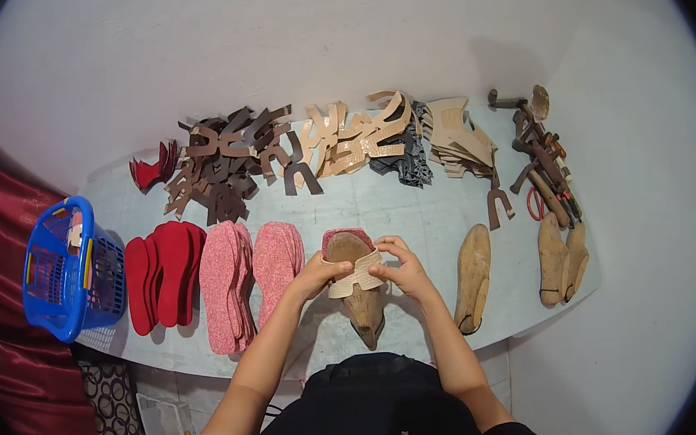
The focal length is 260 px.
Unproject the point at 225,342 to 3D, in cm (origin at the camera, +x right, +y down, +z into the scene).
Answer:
(-23.7, 24.6, 41.9)

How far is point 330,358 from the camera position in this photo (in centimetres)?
47.8

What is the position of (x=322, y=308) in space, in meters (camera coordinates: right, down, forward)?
(-0.055, 0.196, 0.525)

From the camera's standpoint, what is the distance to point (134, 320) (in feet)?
1.382

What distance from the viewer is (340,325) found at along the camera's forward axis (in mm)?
510

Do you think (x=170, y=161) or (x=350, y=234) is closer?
(x=350, y=234)

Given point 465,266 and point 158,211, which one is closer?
point 465,266

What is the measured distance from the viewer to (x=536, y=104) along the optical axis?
0.511m

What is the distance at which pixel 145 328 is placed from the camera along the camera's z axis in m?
0.422

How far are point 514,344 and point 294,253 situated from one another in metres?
1.238

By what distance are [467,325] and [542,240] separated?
12.82 inches

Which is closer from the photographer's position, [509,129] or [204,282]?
[204,282]

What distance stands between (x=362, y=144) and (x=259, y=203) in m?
0.301

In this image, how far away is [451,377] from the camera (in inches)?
12.70

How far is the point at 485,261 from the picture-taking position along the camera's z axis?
491 mm

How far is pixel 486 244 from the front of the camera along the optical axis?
533 mm

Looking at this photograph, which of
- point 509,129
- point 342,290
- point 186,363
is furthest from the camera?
point 509,129

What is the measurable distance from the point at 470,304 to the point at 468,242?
147 millimetres

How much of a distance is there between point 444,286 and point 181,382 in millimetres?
1518

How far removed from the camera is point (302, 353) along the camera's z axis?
0.486 metres

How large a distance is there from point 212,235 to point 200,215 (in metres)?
0.158

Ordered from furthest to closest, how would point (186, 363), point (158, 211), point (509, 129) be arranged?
1. point (509, 129)
2. point (158, 211)
3. point (186, 363)

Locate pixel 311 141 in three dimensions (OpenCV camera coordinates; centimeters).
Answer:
(-10.2, -21.2, 68.6)
